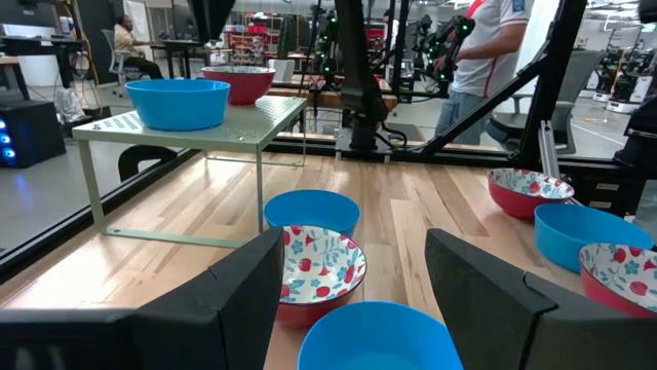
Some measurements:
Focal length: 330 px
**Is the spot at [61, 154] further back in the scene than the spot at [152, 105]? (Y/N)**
Y.

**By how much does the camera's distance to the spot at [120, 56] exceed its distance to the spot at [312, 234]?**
321.2 cm.

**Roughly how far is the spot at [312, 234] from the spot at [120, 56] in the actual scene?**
419.6 cm.

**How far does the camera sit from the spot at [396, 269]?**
38.9 cm.

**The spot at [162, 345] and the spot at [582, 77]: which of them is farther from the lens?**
The spot at [582, 77].

